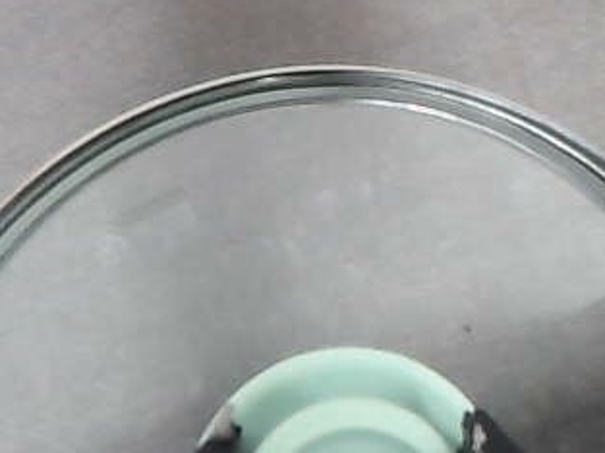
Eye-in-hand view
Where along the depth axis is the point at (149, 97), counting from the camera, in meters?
0.427 meters

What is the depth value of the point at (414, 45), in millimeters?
431 millimeters

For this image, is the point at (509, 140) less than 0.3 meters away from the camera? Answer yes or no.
yes

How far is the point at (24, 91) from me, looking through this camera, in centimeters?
43.1 centimeters

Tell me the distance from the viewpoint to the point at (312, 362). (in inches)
4.6 inches

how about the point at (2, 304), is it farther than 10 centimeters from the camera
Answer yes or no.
yes

